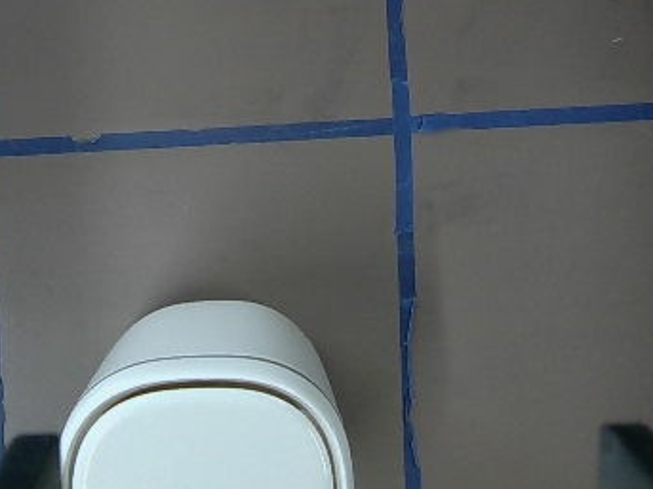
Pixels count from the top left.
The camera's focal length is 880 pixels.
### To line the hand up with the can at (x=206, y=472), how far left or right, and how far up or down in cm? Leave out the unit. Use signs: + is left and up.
(3.6, -11.2)

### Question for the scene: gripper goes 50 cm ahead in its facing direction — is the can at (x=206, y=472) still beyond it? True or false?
false

